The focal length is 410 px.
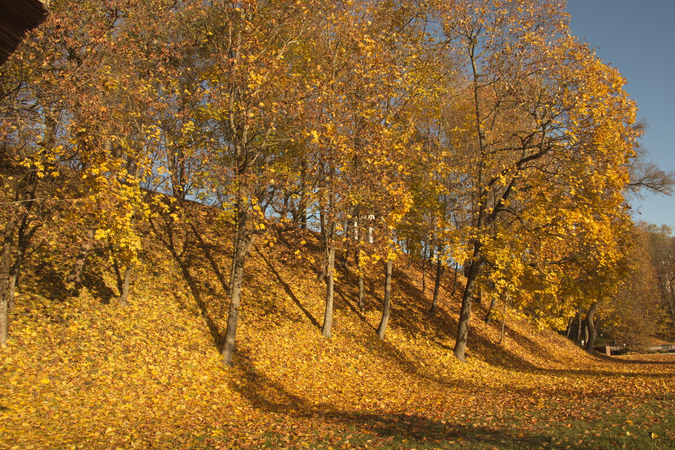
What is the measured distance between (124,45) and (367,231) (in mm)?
10684

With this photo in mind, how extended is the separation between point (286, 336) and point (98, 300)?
20.1 ft

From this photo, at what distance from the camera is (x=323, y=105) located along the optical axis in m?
13.3

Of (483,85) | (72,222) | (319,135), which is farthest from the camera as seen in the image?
(483,85)

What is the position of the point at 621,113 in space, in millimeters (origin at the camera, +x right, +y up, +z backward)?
(10937, 4300, -15591)

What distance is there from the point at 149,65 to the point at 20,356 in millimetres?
8597

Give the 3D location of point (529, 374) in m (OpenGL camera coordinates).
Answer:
(8.56, -6.63, -18.05)

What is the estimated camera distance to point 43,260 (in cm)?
1259

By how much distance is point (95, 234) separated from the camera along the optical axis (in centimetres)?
996

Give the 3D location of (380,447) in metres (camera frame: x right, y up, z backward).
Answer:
(0.78, -3.98, -7.26)

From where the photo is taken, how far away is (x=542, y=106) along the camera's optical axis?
1723 cm

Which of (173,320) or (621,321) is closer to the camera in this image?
(173,320)

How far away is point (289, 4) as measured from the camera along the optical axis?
13.5 metres

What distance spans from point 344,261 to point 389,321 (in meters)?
5.24

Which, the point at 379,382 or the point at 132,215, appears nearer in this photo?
the point at 132,215

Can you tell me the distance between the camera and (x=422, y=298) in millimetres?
24688

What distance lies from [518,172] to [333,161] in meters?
8.28

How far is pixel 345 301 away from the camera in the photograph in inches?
777

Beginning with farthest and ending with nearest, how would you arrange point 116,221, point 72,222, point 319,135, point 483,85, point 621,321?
point 621,321 → point 483,85 → point 319,135 → point 116,221 → point 72,222

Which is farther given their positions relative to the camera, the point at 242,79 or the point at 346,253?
the point at 346,253

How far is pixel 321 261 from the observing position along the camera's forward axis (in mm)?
17489

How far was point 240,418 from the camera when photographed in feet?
30.3

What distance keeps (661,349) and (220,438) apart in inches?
1859
